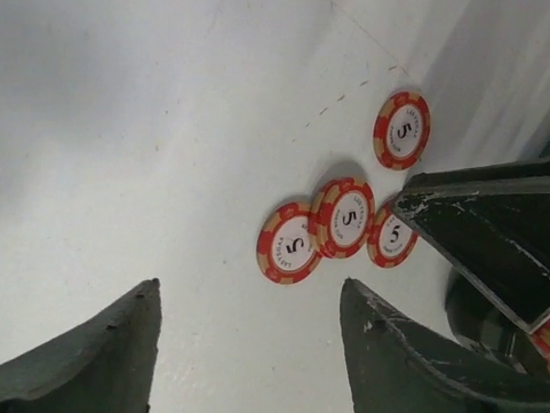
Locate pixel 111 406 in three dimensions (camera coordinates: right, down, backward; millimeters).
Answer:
(-28, 34, -82)

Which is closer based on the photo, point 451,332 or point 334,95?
point 334,95

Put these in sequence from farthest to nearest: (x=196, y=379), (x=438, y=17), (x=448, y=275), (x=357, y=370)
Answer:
(x=448, y=275) > (x=438, y=17) > (x=196, y=379) > (x=357, y=370)

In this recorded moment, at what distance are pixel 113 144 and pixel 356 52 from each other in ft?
0.39

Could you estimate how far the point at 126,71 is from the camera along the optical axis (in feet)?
0.54

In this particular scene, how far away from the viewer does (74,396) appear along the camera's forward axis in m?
0.07

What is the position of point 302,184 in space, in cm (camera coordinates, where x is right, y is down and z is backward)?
(1.2, -1.0, -22.5)

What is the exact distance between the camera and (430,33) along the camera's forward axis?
0.25m

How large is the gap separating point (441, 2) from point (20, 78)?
19.9 centimetres

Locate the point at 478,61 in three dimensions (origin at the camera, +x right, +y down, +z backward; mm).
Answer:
(112, -80, -279)

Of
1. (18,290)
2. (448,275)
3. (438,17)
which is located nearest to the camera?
(18,290)

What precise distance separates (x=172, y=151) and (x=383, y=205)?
12.6 centimetres

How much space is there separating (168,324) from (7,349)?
2.40 inches

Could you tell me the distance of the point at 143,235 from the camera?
184 millimetres

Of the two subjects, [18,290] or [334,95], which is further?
[334,95]

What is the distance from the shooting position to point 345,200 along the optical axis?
234 mm

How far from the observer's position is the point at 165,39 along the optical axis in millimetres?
171

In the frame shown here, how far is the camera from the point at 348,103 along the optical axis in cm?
22.9

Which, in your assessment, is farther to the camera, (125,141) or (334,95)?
(334,95)

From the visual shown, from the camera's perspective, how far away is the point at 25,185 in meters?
0.15

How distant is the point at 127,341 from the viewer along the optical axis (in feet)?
0.31

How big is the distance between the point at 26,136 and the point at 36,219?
2.7 centimetres

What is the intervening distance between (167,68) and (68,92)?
36 mm
